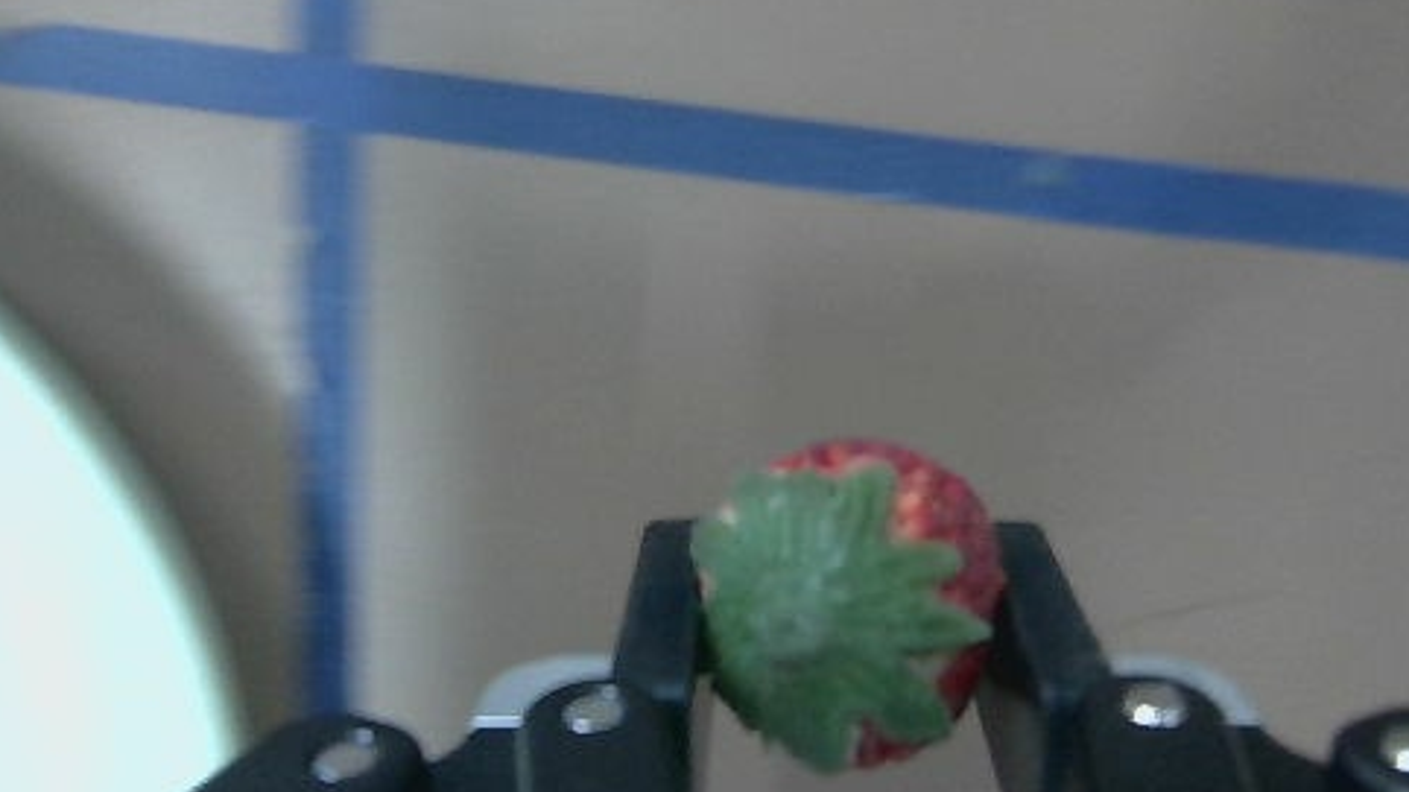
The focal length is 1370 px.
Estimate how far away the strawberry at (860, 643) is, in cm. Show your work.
Actual size ≈ 3.2 cm
Edge pixels: (828, 442), (880, 762)
Apparent size = sqrt((880 - 828)^2 + (762 - 442)^2) = 324 px
Distance = focal length * actual size / apparent size = 1370 * 3.2 / 324 = 13.5 cm
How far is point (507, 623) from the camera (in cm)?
21.3
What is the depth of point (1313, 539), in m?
0.198
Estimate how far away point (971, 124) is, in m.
0.187
